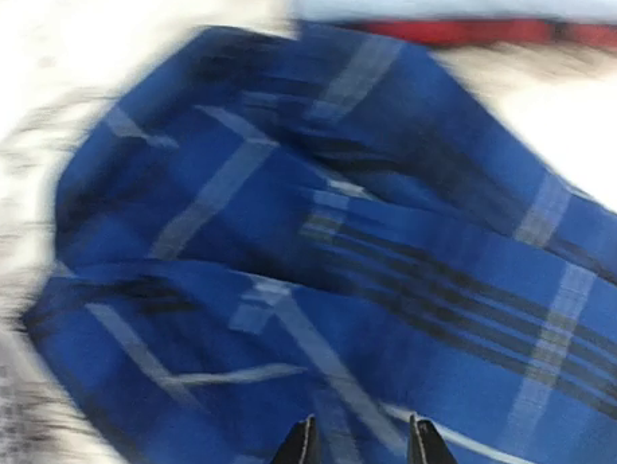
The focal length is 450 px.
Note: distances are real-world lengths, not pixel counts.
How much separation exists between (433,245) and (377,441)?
0.094 m

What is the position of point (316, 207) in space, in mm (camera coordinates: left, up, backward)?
(-4, 11, -214)

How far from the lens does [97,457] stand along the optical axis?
0.212m

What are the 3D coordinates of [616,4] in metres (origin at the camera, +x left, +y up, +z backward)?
(-0.152, 0.113, -0.169)

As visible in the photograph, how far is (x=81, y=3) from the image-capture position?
27.3cm

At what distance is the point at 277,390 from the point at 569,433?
0.455 ft

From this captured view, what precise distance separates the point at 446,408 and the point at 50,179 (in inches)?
9.83

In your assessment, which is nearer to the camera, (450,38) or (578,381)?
(578,381)

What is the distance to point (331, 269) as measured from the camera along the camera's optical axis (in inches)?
8.15

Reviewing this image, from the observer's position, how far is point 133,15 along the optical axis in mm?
266

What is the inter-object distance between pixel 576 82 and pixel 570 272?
12.9 centimetres

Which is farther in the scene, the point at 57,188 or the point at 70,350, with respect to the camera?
the point at 57,188

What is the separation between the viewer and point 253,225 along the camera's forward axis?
0.701 feet

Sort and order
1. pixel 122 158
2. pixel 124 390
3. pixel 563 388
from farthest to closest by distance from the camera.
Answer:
pixel 122 158 → pixel 124 390 → pixel 563 388

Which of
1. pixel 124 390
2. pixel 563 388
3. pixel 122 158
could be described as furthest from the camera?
pixel 122 158

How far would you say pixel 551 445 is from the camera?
0.174 meters

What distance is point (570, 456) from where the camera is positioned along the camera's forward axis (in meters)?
0.172

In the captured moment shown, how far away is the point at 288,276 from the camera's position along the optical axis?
0.682 feet

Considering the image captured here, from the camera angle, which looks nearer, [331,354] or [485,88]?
[331,354]

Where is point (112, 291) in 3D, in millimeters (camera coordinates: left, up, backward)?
(98, -30, -212)

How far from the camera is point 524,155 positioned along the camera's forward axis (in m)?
0.217

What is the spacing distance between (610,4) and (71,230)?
30.5 centimetres

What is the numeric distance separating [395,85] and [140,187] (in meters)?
0.139
